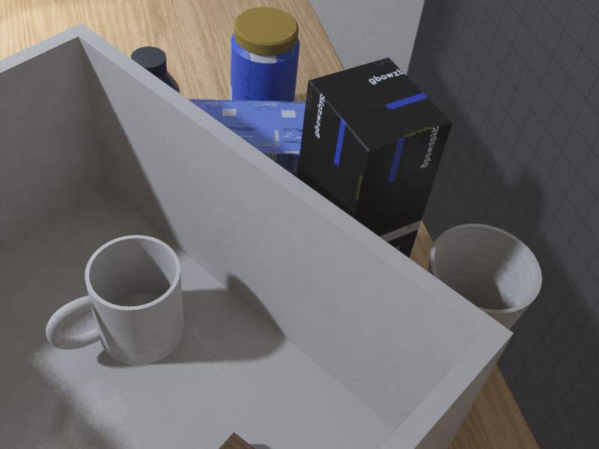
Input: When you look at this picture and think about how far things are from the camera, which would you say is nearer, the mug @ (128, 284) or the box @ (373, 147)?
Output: The box.
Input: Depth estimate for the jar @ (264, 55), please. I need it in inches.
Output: About 26.6 inches.
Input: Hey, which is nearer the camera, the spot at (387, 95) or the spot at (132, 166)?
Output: The spot at (387, 95).
